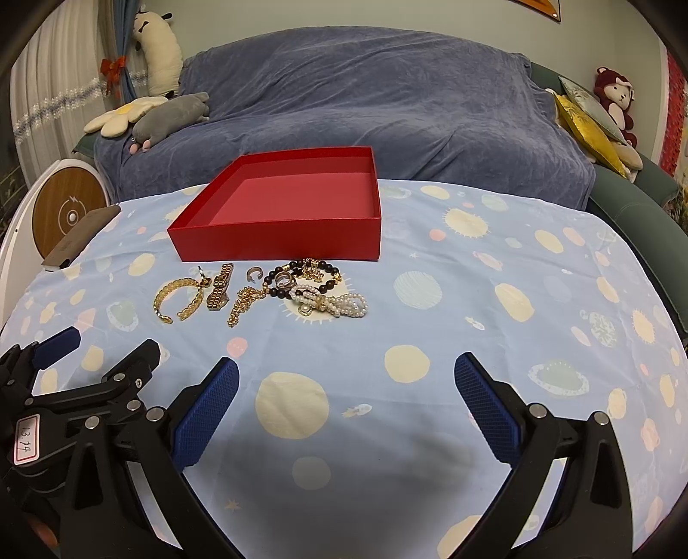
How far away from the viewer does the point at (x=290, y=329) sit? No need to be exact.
22 cm
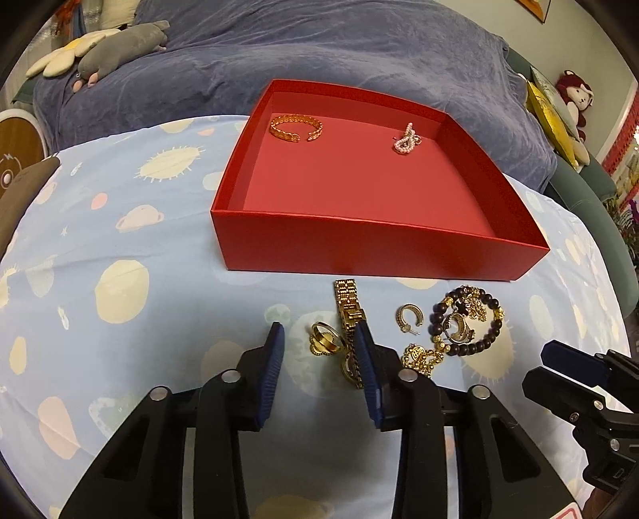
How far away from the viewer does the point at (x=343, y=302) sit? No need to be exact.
14 cm
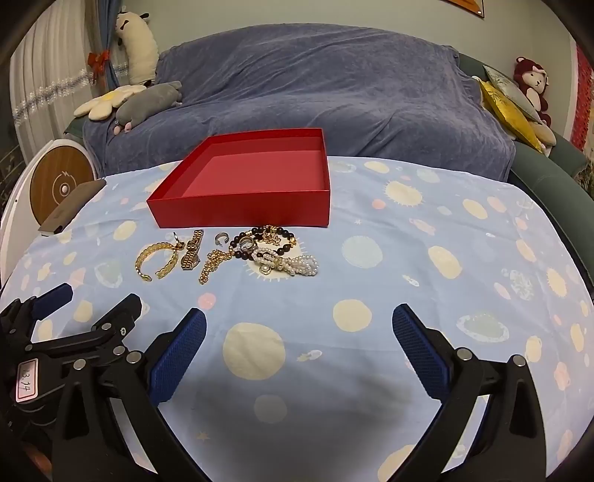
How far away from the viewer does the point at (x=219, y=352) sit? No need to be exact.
17 cm
